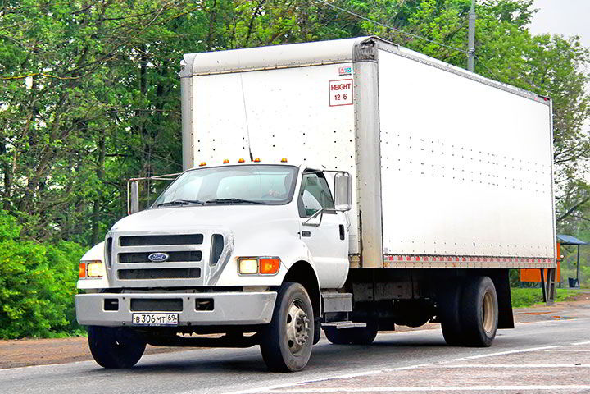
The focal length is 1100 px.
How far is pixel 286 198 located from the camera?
1234 cm

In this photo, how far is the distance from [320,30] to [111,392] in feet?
95.1

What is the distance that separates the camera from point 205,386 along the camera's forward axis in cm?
1051

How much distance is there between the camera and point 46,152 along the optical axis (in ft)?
88.5

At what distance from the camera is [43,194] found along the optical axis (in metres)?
27.3

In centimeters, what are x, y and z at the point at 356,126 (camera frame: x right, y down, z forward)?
(76, -86, 1356)

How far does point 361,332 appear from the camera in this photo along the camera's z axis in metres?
17.8

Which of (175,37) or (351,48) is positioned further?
(175,37)

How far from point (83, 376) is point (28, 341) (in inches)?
323

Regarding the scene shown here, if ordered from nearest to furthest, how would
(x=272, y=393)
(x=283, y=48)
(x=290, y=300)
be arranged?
1. (x=272, y=393)
2. (x=290, y=300)
3. (x=283, y=48)

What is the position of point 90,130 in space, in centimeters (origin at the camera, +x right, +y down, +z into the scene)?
(-544, -176, 2939)

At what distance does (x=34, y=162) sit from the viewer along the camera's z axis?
26578 millimetres

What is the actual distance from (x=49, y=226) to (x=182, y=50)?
8846 mm

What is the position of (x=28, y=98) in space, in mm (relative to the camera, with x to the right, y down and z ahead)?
(-6313, -2318, 26125)

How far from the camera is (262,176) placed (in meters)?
12.8

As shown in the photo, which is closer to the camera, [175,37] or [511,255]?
[511,255]

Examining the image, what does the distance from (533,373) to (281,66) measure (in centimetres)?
512

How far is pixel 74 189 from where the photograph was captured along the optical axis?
27844 millimetres

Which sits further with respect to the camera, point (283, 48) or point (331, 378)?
point (283, 48)

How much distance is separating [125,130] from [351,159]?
74.3ft

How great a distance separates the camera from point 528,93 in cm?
1889

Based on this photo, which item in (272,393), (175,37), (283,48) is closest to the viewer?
(272,393)

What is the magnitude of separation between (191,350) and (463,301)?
4.13m
